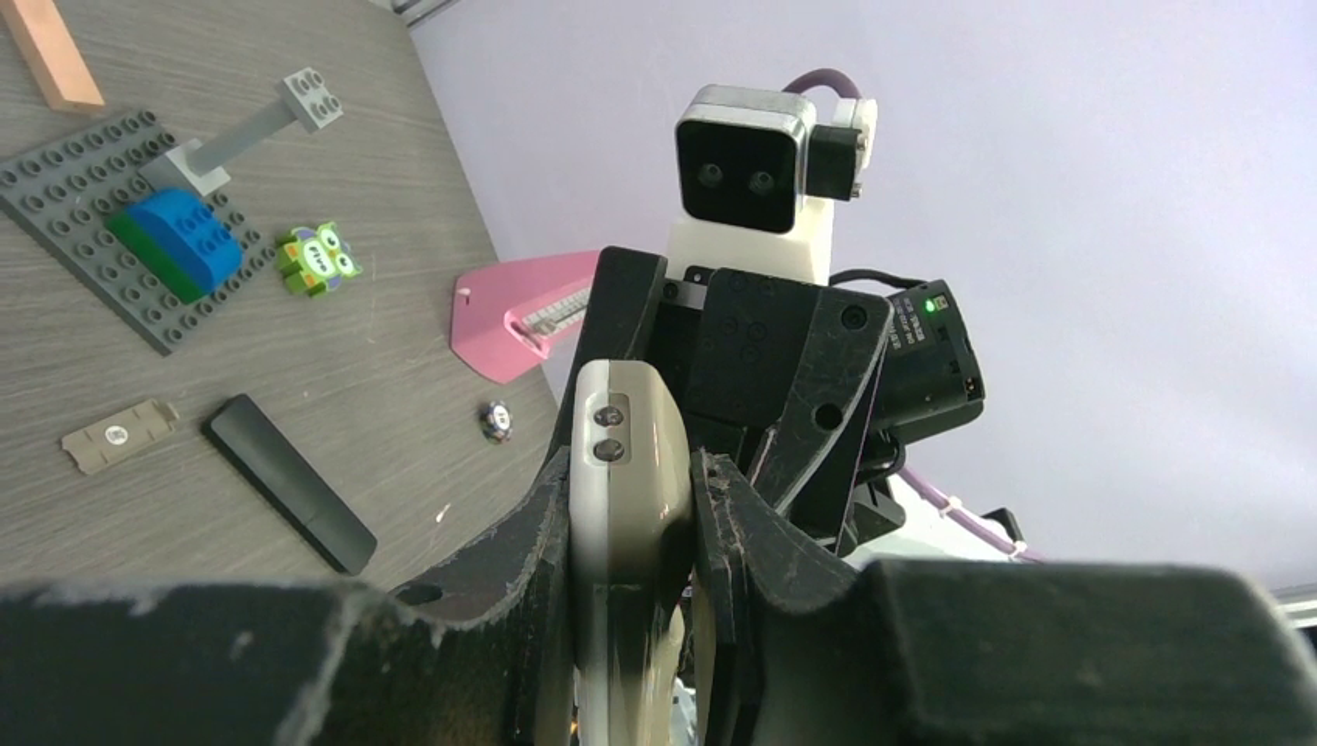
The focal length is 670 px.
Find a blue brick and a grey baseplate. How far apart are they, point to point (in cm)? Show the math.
Blue brick: at (171, 216), depth ≈ 40.4 cm
Grey baseplate: at (70, 182), depth ≈ 39.1 cm
Difference in the image plane ≈ 5.3 cm
Depth difference = 40.4 − 39.1 = 1.3 cm
Total distance = √(difference in the image plane² + depth difference²) = √(5.3² + 1.3²) = 5.5 cm
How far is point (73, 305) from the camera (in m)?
0.382
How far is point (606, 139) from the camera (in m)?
0.833
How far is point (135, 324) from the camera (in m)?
0.406
